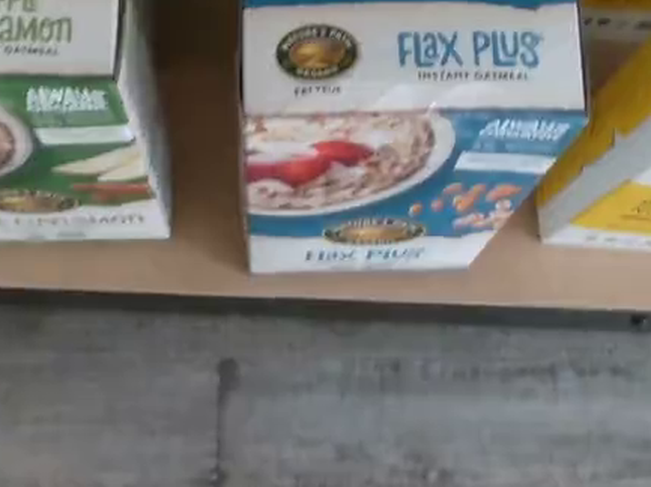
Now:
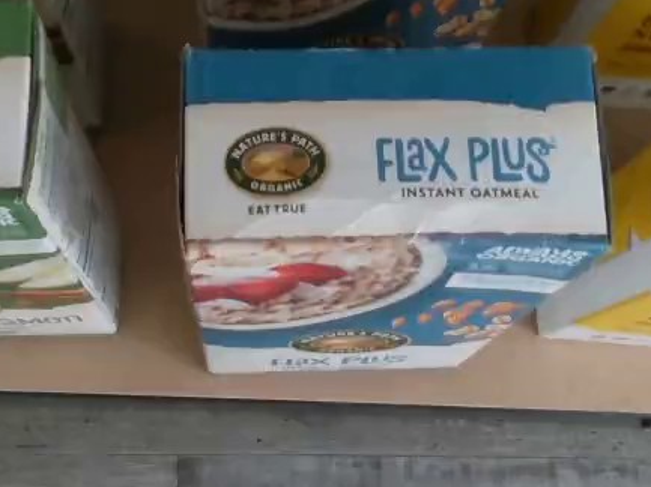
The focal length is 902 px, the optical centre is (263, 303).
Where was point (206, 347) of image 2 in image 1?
[251, 239]
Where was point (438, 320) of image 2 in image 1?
[448, 207]
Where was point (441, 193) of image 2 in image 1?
[450, 76]
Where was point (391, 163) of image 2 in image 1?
[410, 52]
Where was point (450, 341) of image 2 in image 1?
[459, 232]
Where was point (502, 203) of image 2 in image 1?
[500, 84]
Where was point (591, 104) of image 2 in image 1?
[573, 5]
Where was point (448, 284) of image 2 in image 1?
[457, 166]
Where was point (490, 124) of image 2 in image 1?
[491, 20]
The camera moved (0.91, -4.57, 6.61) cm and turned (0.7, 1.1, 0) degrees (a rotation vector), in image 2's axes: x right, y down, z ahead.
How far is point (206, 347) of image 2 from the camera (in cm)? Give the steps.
Same point in image 1: (251, 239)
Lens distortion: small
Corrected for the turn = (251, 239) rotated by (-0.7, -1.1, 0) degrees = (234, 250)
Parallax in y = 250 - 347 = -97 px
Pixels from centre = 250 - 303 = -53 px
Depth = (focal length * move down - pixels from centre * move ahead) / parallax = (902 * (-4.57) - (-53) * 6.61) / (-97) = (-4122.14 - (-350.33)) / (-97) = -3771.81 / (-97) = 38.9 cm
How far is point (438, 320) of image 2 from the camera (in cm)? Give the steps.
Same point in image 1: (448, 207)
Lens distortion: small
Corrected for the turn = (448, 207) rotated by (-0.7, -1.1, 0) degrees = (430, 218)
Parallax in y = 218 - 320 = -102 px
Pixels from centre = 218 - 303 = -85 px
Depth = (focal length * move down - pixels from centre * move ahead) / parallax = (902 * (-4.57) - (-85) * 6.61) / (-102) = (-4122.14 - (-561.85)) / (-102) = -3560.29 / (-102) = 34.9 cm
